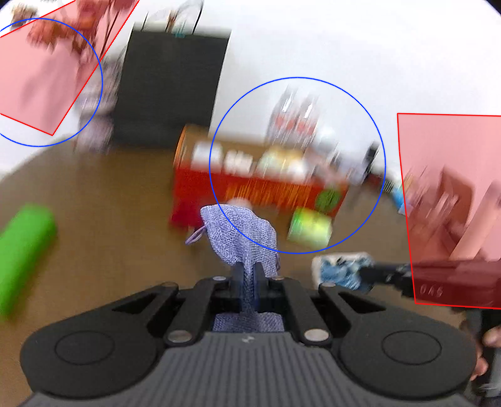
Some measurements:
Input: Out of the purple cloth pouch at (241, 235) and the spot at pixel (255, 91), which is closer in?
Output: The purple cloth pouch at (241, 235)
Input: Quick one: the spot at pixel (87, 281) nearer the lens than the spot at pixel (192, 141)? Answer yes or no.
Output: Yes
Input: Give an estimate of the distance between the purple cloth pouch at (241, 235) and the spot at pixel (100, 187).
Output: About 0.343 m
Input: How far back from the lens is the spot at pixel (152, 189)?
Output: About 0.396 m
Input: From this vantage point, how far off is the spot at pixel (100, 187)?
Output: About 0.360 m
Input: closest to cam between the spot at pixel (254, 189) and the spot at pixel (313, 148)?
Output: The spot at pixel (254, 189)
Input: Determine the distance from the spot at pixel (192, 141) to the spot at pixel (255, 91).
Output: About 0.252 m
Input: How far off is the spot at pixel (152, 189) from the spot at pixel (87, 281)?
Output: About 0.228 m
